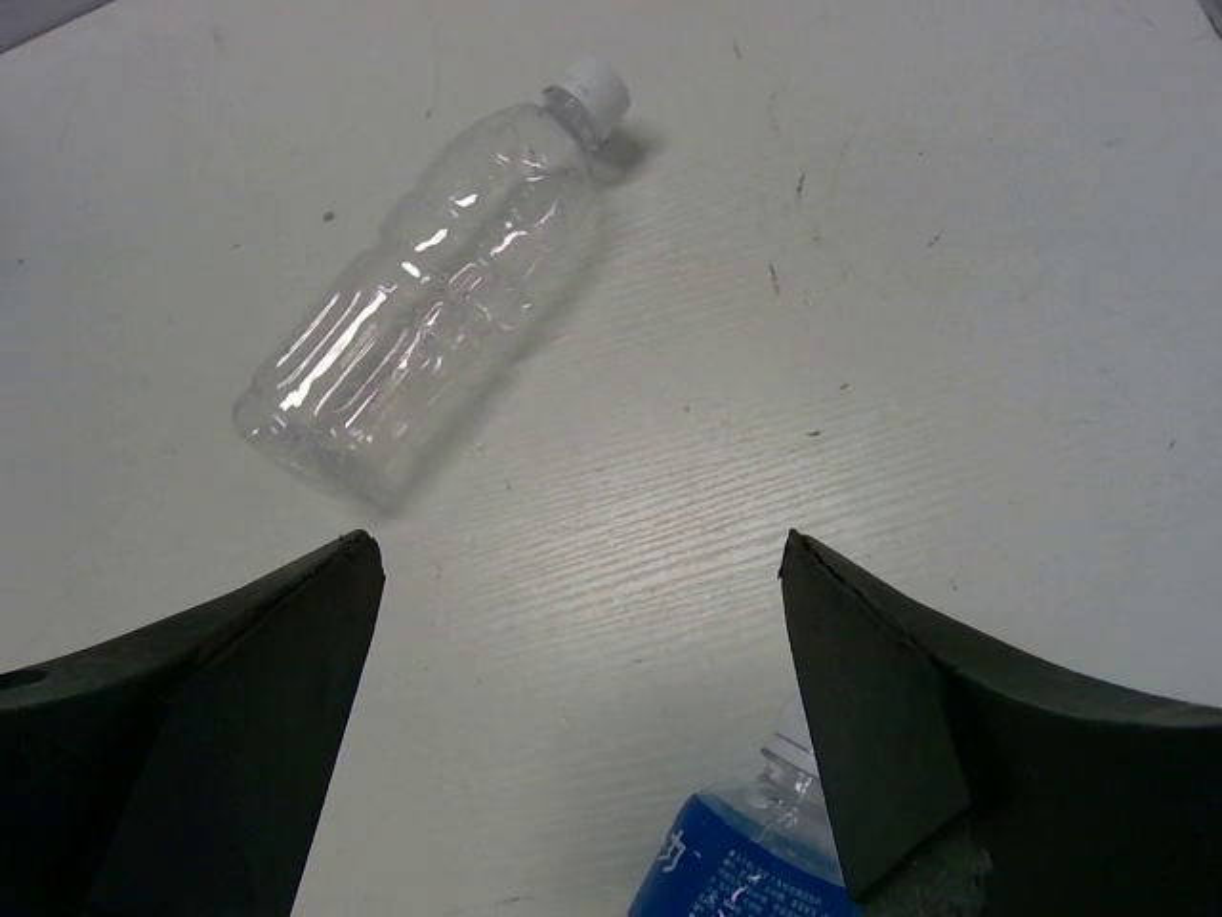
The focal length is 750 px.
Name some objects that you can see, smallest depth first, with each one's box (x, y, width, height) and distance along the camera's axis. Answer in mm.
clear plastic bottle: [628, 697, 229, 220]; 211 mm
clear plastic bottle: [233, 59, 395, 447]; 350 mm

